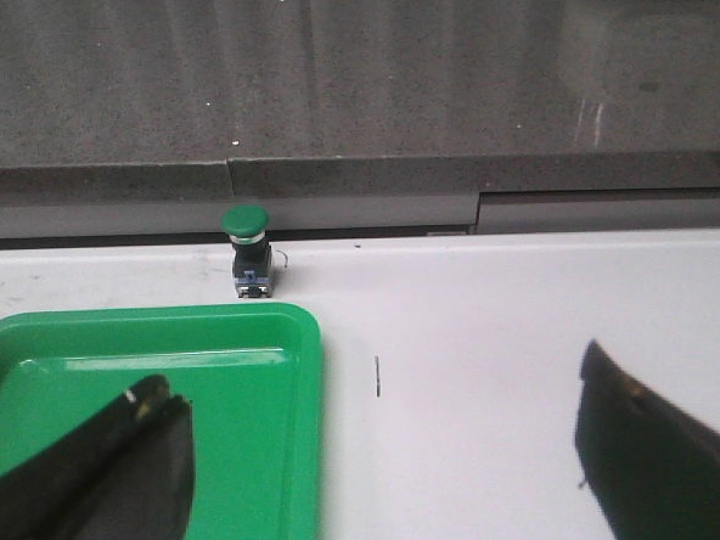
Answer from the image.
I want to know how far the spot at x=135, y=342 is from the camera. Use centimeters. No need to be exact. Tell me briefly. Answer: The distance from the camera to the spot at x=135, y=342 is 47 cm.
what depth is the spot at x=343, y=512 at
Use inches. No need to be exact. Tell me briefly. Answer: The spot at x=343, y=512 is at a depth of 15 in.
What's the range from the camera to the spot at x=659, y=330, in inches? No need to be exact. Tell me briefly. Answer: Looking through the camera, the spot at x=659, y=330 is about 19 in away.
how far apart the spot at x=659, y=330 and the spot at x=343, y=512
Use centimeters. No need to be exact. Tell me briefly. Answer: Taking depth into account, the spot at x=659, y=330 and the spot at x=343, y=512 are 29 cm apart.
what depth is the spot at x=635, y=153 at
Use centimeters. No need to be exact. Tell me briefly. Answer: The spot at x=635, y=153 is at a depth of 51 cm.
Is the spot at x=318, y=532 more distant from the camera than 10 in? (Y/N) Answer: Y.
